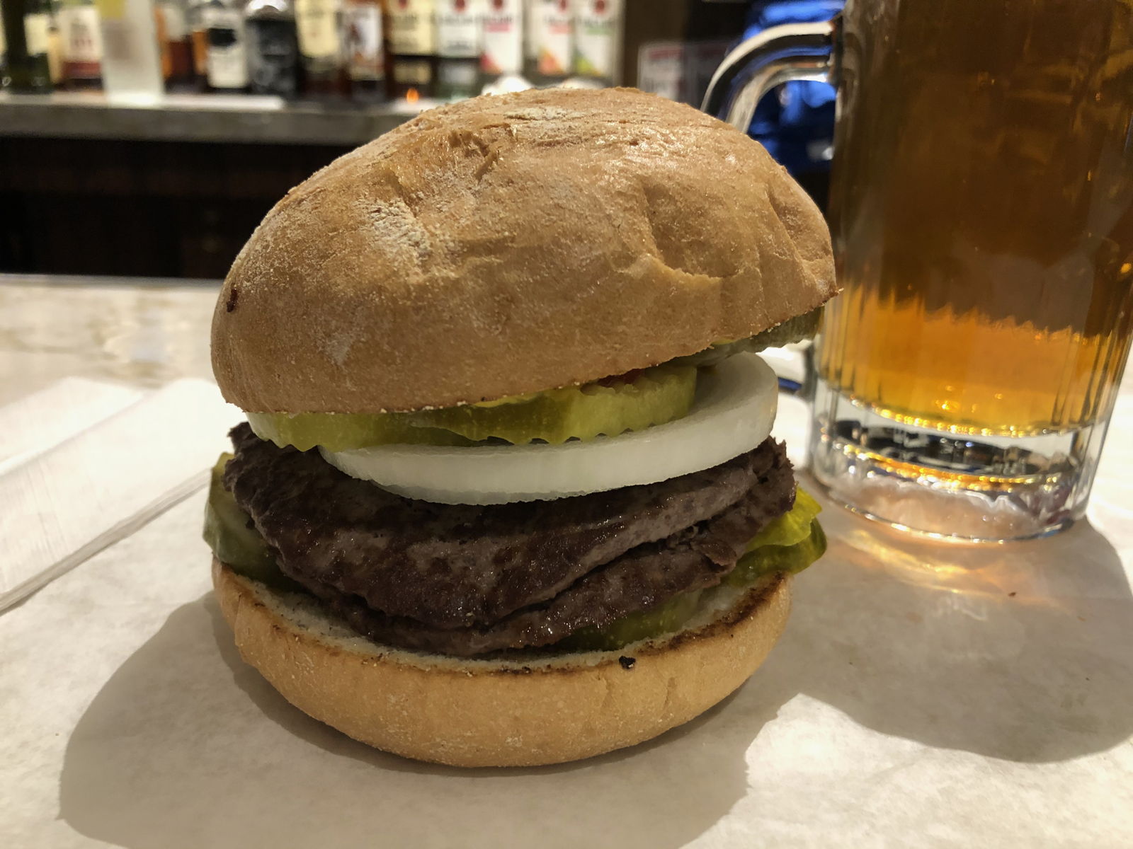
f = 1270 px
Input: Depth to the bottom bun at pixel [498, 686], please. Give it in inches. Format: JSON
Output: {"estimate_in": 8.7}
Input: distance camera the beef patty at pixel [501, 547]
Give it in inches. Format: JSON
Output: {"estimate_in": 8.8}
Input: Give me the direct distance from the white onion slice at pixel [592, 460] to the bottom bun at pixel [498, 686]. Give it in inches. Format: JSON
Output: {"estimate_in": 1.7}
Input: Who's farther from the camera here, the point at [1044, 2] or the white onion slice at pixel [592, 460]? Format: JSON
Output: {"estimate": "point at [1044, 2]"}
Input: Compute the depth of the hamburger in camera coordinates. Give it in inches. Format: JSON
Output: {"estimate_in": 8.5}
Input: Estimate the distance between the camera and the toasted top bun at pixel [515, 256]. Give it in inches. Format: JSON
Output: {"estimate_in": 8.1}
